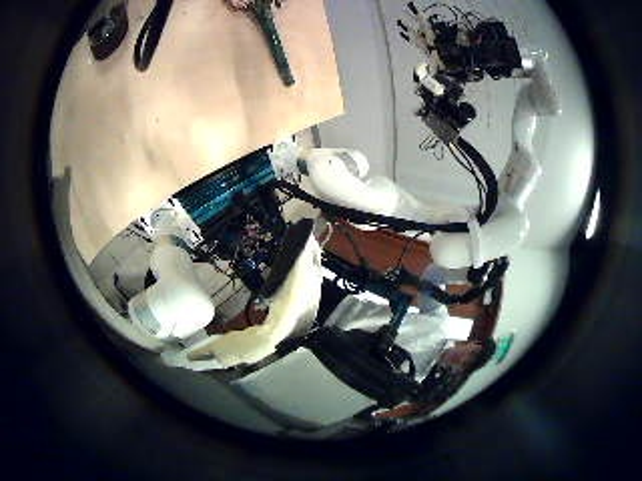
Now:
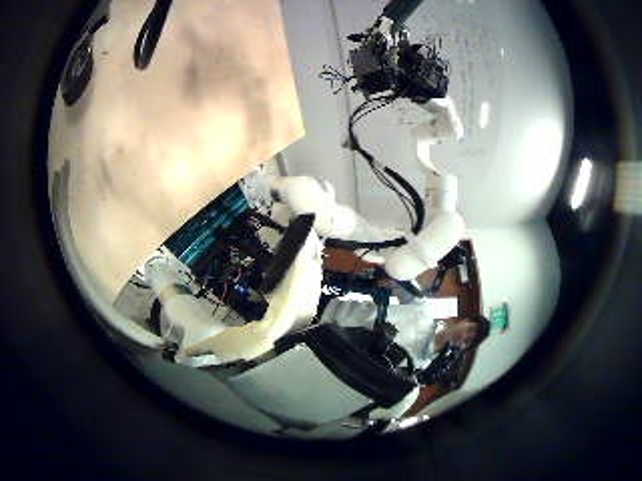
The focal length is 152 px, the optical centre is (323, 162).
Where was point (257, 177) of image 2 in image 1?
[287, 146]
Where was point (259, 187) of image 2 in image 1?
[287, 157]
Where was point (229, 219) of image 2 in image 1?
[251, 186]
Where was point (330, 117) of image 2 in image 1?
[372, 102]
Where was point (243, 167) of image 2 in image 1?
[272, 135]
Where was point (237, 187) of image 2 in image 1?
[264, 153]
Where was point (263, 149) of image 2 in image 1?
[296, 119]
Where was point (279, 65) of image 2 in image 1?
[318, 39]
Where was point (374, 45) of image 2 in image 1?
moved
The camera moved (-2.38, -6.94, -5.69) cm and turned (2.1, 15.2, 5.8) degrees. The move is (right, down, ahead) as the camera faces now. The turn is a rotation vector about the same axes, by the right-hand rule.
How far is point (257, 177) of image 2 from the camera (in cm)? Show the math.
In image 1: (287, 146)
Lens distortion: small
With the camera's turn undone = (287, 146) rotated by (-2.1, -15.2, -5.8) degrees = (239, 157)
Parallax in y = 157 - 177 = -20 px
Pixels from centre = 157 - 162 = -5 px
Depth = (focal length · move down - pixels from centre · move ahead) / parallax = (152 · (-6.94) - (-5) · (-5.69)) / (-20) = (-1054.88 - 28.45) / (-20) = -1083.33 / (-20) = 54.2 cm
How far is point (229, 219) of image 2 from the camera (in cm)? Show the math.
In image 1: (251, 186)
Lens distortion: too large to triangulate
Depth ≈ 46.2 cm
